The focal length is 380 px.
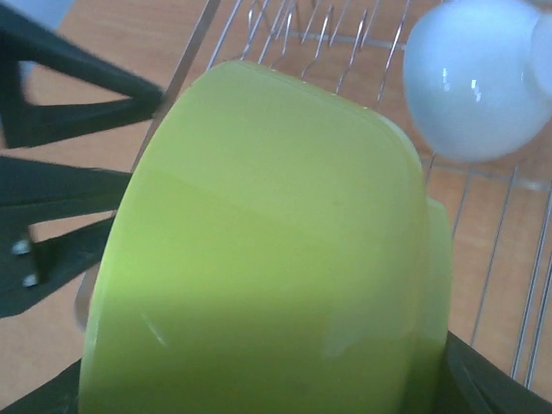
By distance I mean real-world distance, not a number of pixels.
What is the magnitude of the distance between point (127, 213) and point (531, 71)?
9.85 inches

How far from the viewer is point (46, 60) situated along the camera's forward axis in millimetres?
154

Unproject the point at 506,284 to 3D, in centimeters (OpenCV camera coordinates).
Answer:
(17.9, 6.0, 29.3)

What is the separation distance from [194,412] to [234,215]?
29 mm

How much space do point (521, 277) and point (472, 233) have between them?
0.047 metres

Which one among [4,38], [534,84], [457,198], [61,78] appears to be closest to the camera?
[4,38]

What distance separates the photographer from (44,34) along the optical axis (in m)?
0.152

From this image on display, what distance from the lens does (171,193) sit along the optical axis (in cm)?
6.2

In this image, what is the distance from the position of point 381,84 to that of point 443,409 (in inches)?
13.57

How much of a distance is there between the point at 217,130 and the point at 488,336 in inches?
11.83

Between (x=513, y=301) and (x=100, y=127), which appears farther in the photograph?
(x=513, y=301)

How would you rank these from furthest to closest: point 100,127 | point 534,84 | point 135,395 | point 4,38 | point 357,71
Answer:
point 357,71 → point 534,84 → point 100,127 → point 4,38 → point 135,395

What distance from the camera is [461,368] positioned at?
0.069m

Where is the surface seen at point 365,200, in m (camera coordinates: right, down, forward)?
(0.016, -0.001, 0.067)

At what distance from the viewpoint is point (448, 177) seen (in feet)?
1.074

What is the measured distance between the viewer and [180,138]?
6.6 centimetres

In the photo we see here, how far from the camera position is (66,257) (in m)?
0.140

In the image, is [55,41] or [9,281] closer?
[9,281]

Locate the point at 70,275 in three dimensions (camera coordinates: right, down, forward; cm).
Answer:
(-7.6, 2.5, 14.0)

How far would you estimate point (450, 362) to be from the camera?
0.230ft

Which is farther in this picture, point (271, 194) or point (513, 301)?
point (513, 301)

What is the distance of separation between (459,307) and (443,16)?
21.4cm

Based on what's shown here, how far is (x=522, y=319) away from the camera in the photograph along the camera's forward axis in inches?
11.20
